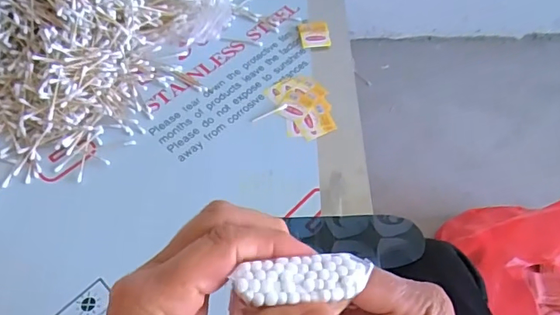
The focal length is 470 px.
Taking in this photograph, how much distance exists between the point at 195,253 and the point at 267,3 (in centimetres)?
58.5

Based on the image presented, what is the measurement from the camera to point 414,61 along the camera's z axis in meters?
1.275

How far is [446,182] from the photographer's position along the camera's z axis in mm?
1030

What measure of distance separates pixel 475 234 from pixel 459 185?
0.208 metres

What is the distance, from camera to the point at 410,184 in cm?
102.3

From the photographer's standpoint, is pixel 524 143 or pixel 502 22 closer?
pixel 524 143

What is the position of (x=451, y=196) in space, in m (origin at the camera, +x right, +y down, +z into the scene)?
(0.365, 0.084, 0.997)

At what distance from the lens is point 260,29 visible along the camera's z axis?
0.675m

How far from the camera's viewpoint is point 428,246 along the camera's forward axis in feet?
1.631

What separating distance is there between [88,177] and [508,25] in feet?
3.877

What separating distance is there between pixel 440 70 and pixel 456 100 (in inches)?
4.24

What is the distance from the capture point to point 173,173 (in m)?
0.553

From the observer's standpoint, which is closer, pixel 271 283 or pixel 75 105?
pixel 271 283

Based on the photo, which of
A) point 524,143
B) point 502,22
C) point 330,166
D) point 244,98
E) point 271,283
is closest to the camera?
point 271,283

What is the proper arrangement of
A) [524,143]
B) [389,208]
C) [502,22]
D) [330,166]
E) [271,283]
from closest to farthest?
[271,283] → [330,166] → [389,208] → [524,143] → [502,22]

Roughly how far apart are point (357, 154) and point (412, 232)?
0.113 m

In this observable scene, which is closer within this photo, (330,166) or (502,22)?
(330,166)

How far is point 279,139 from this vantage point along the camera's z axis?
1.873ft

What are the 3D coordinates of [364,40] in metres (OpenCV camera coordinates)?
(0.239, -0.329, 1.315)

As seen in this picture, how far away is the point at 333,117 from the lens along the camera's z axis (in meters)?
0.585

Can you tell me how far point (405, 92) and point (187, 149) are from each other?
805 mm

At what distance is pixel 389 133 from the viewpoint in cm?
112.8

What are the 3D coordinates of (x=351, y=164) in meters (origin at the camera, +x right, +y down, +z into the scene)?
(0.085, 0.008, 0.551)
